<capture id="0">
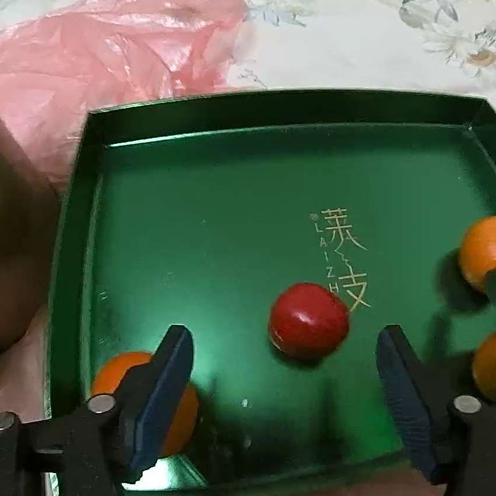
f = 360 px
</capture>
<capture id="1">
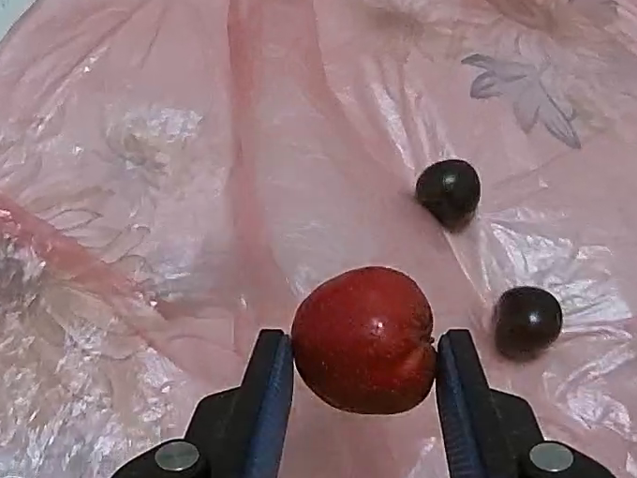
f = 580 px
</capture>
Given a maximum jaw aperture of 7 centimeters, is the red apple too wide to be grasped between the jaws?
no
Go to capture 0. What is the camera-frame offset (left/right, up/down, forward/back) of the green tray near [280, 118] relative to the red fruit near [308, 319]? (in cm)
1.1 centimeters left / 11.4 centimeters up / 9.1 centimeters forward
